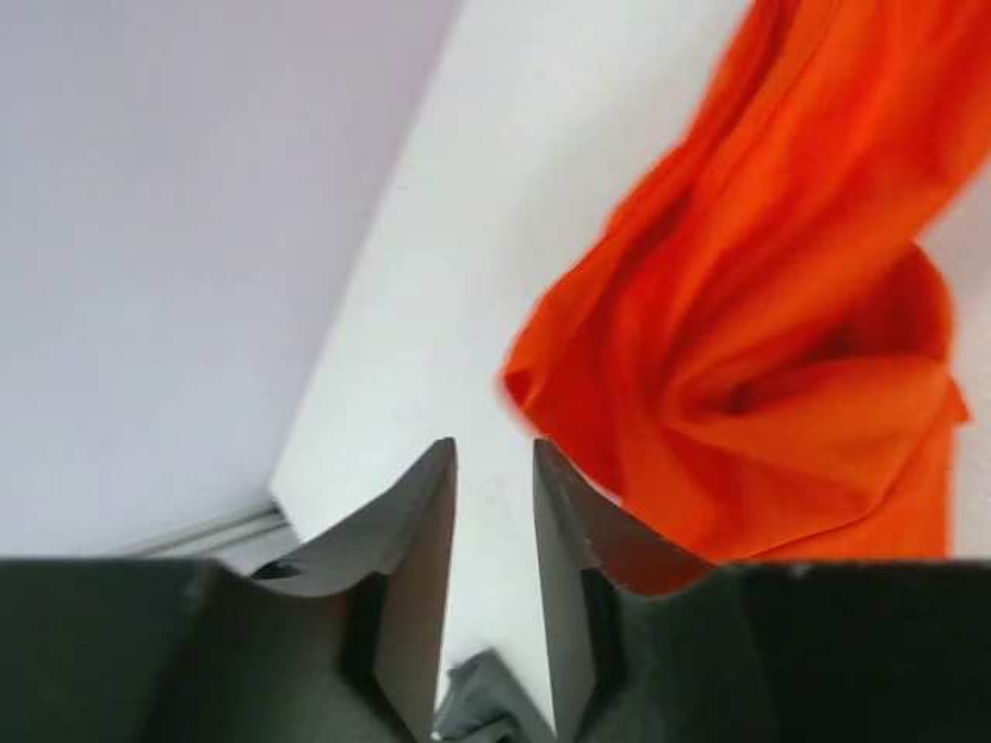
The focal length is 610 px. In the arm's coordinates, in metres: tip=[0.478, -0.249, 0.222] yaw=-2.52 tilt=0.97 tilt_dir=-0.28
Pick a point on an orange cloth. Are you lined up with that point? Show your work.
Orange cloth: pixel (734, 364)
Where the gripper would land, going straight down: (717, 377)
Error right in the image ≈ 0.005 m
Error up in the image ≈ 0.006 m
Image right, in the arm's axes = (cos(yaw), sin(yaw)) = (cos(-2.52), sin(-2.52)) = (-0.813, -0.582)
Image up, in the arm's axes = (-sin(yaw), cos(yaw)) = (0.582, -0.813)
Move = error right × image right + error up × image up = 0.005 × (-0.813, -0.582) + 0.006 × (0.582, -0.813) = (-0.001, -0.008) m
Goal = tip + move = (0.478, -0.249) + (-0.001, -0.008) = (0.477, -0.257) m
Distance to move = √((-0.001)² + (-0.008)²) = 0.008 m
Lined up (within 0.02 m)? 0.008 < 0.02, so yes
